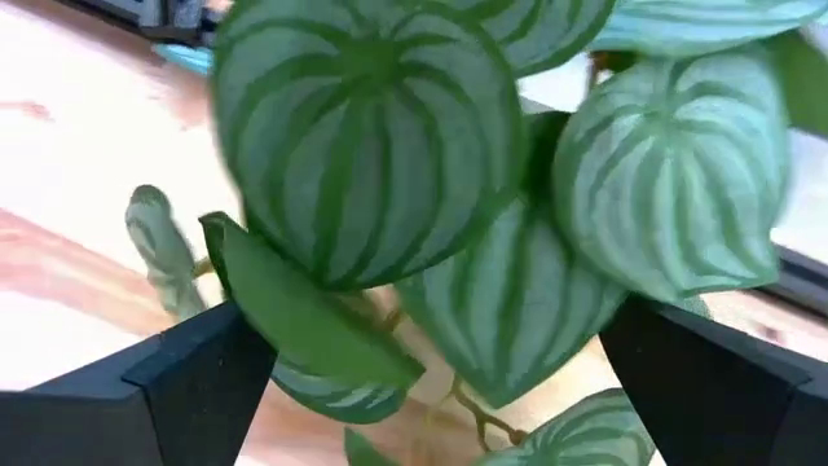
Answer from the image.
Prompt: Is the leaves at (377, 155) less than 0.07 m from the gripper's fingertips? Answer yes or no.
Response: Yes.

